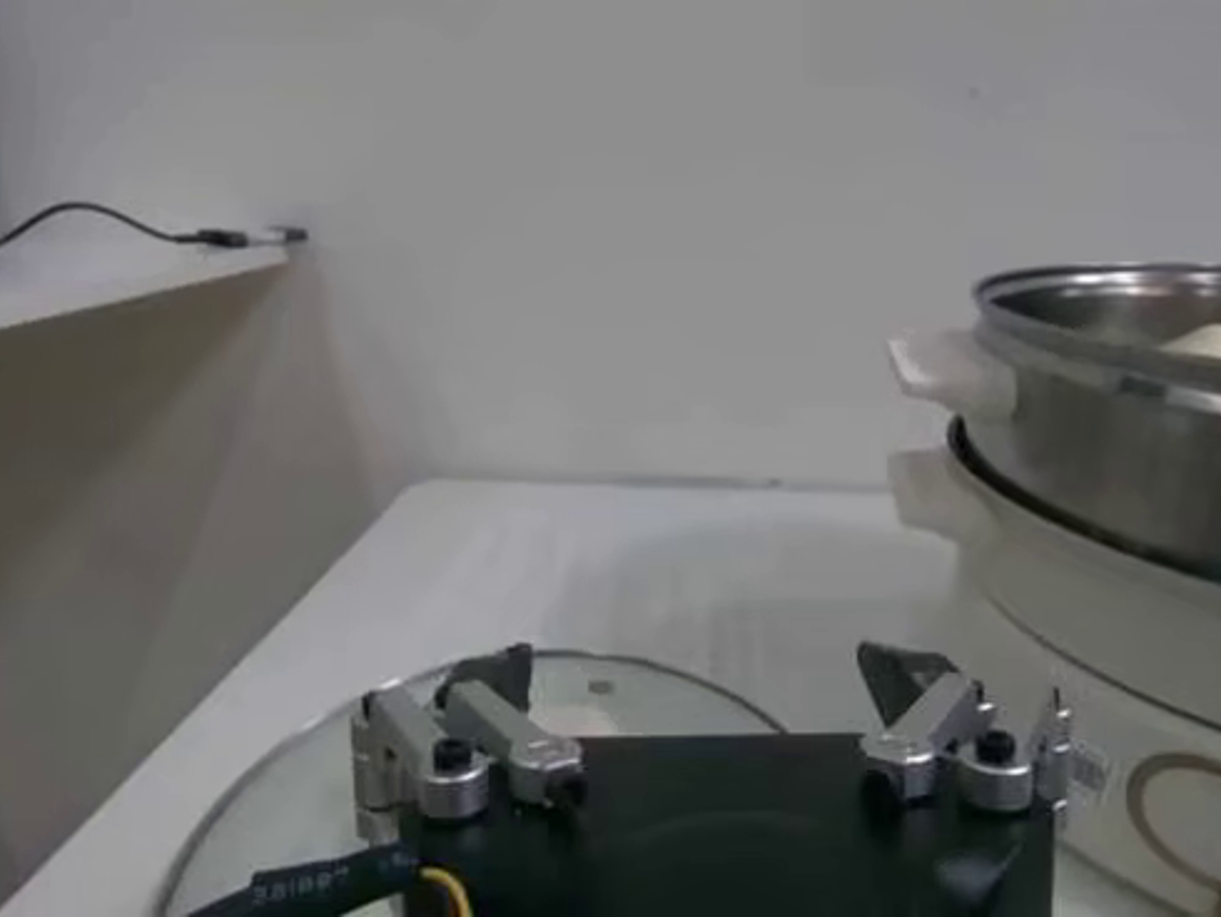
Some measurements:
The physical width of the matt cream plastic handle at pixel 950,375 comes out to 2 in.
